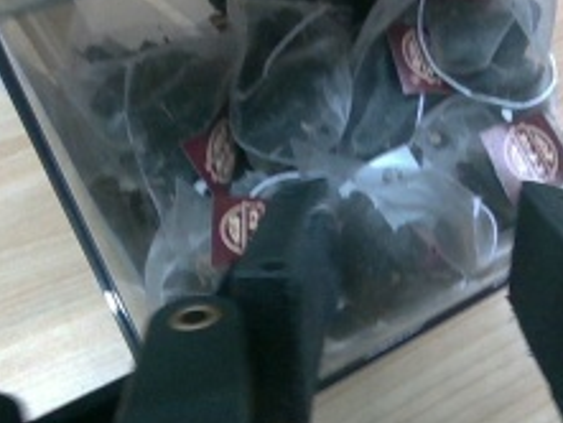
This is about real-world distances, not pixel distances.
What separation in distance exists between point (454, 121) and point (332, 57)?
35 mm

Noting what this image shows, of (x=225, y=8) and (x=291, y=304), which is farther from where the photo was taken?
(x=225, y=8)

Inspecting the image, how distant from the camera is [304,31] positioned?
141 mm

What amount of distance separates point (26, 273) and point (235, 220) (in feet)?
0.42

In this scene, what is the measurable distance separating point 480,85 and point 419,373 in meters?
0.10

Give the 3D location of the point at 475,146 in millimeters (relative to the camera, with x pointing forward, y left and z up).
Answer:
(134, -49, 16)

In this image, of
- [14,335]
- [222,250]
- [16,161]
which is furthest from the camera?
[16,161]

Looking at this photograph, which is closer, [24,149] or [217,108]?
[217,108]

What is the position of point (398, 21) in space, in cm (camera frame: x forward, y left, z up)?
(14.2, -3.1, 5.0)

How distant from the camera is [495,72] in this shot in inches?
5.31

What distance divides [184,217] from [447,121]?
0.07 m

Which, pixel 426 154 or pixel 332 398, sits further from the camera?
pixel 332 398

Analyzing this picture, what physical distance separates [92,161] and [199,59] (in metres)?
0.04

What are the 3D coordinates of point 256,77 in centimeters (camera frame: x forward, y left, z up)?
(14.1, 0.6, 3.3)

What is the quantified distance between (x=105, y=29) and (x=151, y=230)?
0.178ft

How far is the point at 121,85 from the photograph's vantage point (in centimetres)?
14.4

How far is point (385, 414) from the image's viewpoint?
0.17 m

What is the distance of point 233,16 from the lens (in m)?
0.14

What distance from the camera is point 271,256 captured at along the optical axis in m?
0.08

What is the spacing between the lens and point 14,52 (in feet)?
0.41

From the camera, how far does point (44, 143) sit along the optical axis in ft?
0.41

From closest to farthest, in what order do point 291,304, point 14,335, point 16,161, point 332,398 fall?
point 291,304 < point 332,398 < point 14,335 < point 16,161

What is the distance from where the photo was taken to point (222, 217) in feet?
0.43
